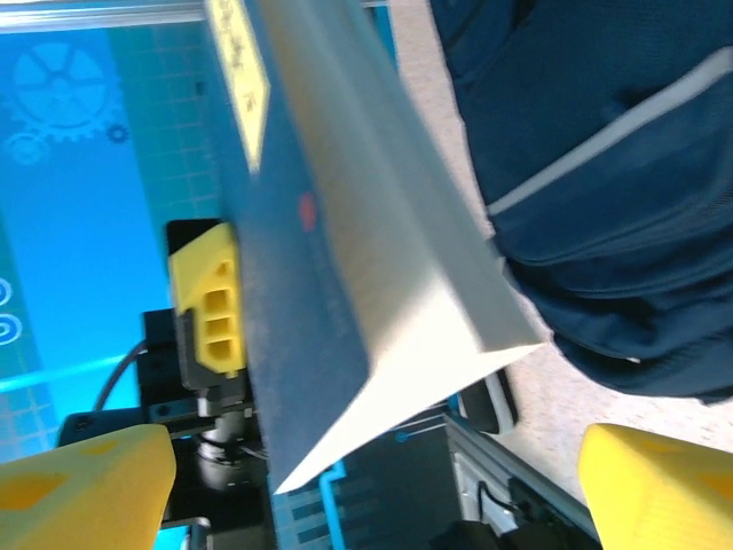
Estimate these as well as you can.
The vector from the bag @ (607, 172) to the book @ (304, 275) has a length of 9 inches.
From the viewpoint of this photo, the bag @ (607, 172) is 10 inches away.
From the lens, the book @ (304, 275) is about 4 inches away.
